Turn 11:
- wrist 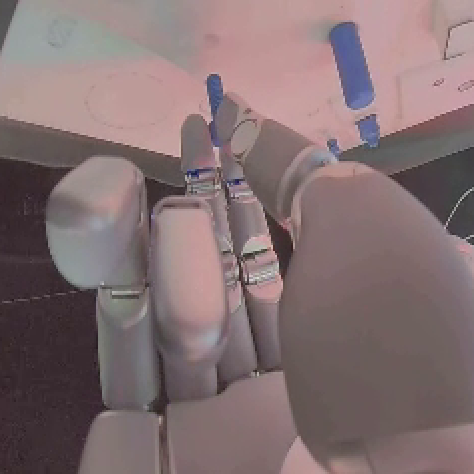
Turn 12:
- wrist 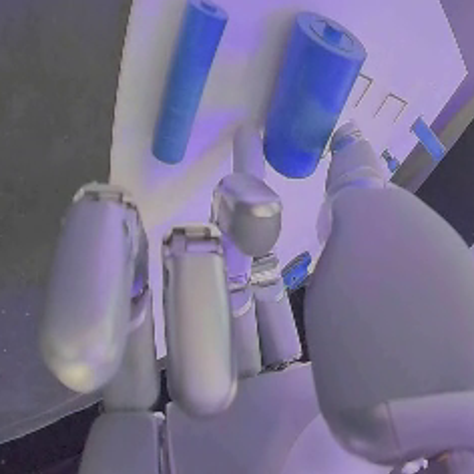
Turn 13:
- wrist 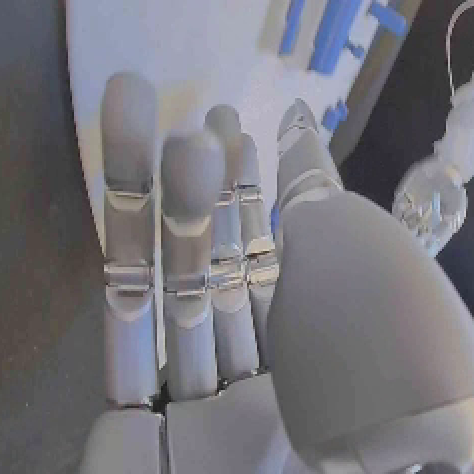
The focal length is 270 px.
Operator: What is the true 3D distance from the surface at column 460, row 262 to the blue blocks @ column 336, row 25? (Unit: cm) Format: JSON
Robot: {"estimate_cm": 119.0}
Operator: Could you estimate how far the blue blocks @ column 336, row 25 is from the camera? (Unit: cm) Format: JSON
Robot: {"estimate_cm": 15.2}
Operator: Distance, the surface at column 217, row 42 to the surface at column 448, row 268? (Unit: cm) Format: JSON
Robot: {"estimate_cm": 124.9}
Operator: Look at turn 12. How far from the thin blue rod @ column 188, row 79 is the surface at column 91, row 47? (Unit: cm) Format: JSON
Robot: {"estimate_cm": 3.4}
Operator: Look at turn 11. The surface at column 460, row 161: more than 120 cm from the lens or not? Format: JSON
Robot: {"estimate": false}
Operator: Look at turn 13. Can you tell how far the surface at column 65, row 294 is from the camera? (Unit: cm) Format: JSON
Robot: {"estimate_cm": 13.6}
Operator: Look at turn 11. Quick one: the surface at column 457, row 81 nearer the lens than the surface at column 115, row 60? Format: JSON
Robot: {"estimate": false}
